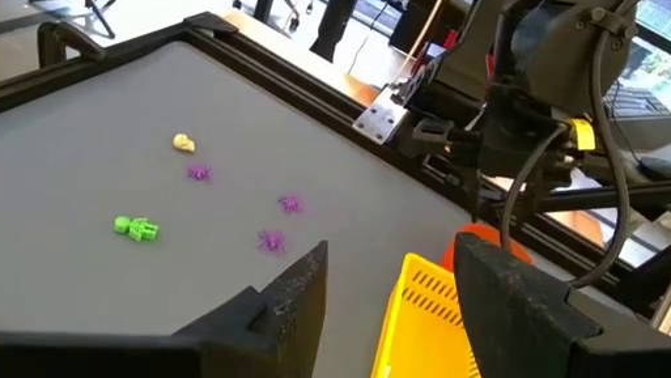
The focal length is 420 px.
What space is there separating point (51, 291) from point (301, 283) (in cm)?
32.1

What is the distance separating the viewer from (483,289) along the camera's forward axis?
85 millimetres

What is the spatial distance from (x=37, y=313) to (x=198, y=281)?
11.3 centimetres

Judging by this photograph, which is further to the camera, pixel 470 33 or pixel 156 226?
pixel 470 33

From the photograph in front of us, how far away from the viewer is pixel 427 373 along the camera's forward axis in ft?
1.261

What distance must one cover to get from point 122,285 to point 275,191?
18.5 cm

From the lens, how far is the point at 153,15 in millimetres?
2288

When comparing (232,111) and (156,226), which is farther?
(232,111)

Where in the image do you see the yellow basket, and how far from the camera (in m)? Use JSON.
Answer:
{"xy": [424, 339], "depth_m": 0.408}

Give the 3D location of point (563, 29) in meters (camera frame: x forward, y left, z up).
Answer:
(0.262, -0.145, 0.101)

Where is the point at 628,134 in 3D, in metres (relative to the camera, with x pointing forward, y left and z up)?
(0.824, -0.583, 0.109)

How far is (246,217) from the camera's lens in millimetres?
434

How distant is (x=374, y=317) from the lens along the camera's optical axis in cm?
40.9

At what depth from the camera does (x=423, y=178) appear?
587mm

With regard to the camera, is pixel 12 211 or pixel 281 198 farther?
pixel 281 198

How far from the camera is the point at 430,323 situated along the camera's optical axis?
0.424m

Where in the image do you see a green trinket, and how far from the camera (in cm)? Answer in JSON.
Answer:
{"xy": [136, 230], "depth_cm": 36.7}

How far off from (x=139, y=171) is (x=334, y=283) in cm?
22.3

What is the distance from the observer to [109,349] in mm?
36
